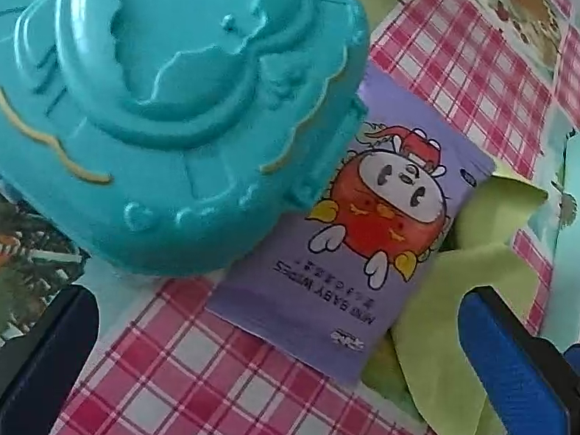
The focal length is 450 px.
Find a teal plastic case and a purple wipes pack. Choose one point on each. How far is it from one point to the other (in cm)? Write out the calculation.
Teal plastic case: pixel (143, 57), depth ≈ 6.8 cm
Purple wipes pack: pixel (332, 277), depth ≈ 14.7 cm
Gap in the image plane ≈ 6.7 cm
Depth gap = 14.7 − 6.8 = 7.9 cm
Distance = √(gap in the image plane² + depth gap²) = √(6.7² + 7.9²) = 10.4 cm
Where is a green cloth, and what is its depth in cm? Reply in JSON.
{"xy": [446, 390], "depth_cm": 15.5}
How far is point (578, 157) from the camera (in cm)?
24.3
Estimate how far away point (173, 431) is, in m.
0.123
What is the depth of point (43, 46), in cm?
6.3
